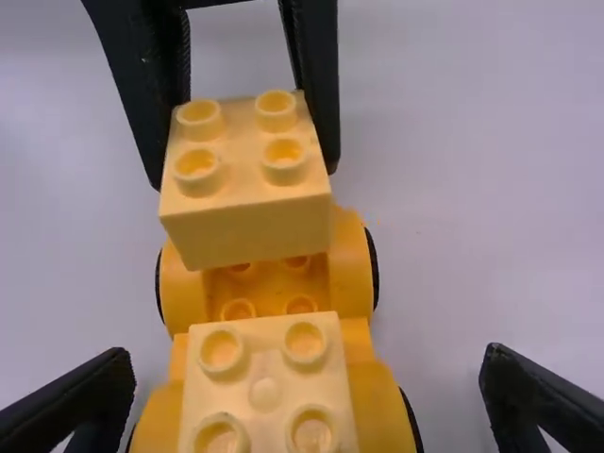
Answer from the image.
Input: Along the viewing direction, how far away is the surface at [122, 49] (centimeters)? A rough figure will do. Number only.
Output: 7
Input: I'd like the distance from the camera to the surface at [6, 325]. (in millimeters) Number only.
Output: 122
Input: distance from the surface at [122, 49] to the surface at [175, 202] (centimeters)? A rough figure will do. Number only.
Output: 3
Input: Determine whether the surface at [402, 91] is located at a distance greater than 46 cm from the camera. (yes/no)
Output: No
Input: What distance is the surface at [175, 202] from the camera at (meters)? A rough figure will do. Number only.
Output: 0.07
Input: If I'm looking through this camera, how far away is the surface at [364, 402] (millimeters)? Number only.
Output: 74
